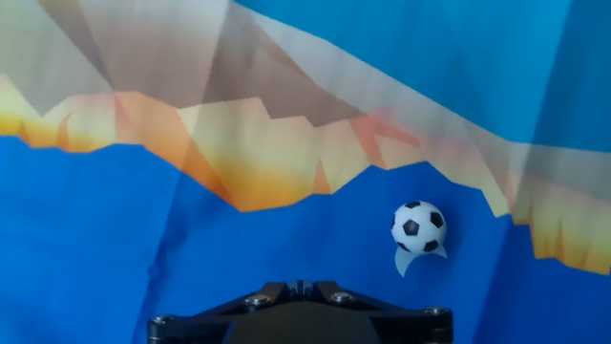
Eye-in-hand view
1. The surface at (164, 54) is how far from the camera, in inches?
12.4 inches
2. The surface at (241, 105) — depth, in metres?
0.311 metres
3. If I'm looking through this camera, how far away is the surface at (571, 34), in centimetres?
30.4 centimetres
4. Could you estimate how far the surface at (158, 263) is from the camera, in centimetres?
30.9 centimetres
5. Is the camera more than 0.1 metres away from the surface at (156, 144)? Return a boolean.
True
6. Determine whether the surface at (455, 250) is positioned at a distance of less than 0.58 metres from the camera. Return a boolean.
True
